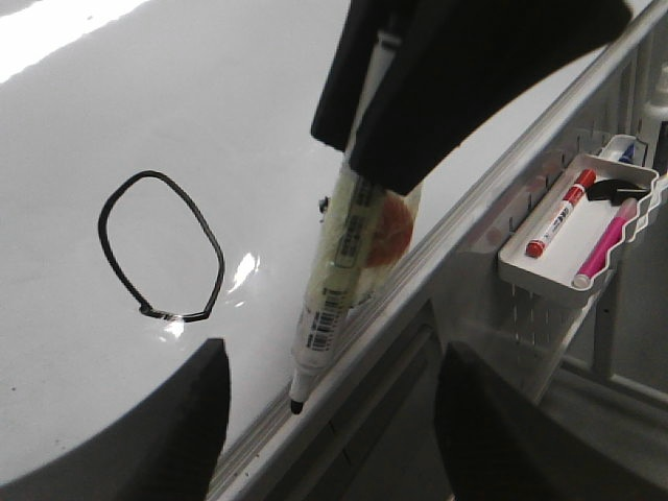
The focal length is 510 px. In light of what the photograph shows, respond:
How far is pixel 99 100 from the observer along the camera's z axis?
0.839 ft

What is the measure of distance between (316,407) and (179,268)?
97 millimetres

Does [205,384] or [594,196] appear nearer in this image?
[205,384]

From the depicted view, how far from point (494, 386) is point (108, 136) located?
0.739ft

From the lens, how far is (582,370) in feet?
3.54

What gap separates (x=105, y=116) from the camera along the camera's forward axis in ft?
0.84

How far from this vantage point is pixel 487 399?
0.09 m

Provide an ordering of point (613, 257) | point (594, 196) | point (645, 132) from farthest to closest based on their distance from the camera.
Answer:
point (645, 132) → point (594, 196) → point (613, 257)

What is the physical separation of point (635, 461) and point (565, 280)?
2.420ft

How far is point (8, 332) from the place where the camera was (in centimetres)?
21.6

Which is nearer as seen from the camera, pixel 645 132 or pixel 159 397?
pixel 159 397

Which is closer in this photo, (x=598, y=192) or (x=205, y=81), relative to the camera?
(x=205, y=81)

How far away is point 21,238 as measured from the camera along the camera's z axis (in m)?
0.23

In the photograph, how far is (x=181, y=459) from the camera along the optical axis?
0.08 m

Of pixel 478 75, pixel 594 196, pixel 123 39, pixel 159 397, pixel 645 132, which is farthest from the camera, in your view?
pixel 645 132

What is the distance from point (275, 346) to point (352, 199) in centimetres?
14.2

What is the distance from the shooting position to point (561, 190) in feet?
1.86

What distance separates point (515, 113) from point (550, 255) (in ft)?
0.59

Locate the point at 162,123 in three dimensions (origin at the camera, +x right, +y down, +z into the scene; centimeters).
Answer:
(-8.9, -5.5, 26.7)

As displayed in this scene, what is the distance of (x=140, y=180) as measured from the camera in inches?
10.04

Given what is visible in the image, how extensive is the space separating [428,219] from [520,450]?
0.26 m

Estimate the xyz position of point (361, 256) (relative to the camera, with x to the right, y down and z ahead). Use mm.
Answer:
(8, 8, 154)

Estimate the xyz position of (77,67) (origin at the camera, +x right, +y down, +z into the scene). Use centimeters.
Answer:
(-12.6, -8.0, 25.5)
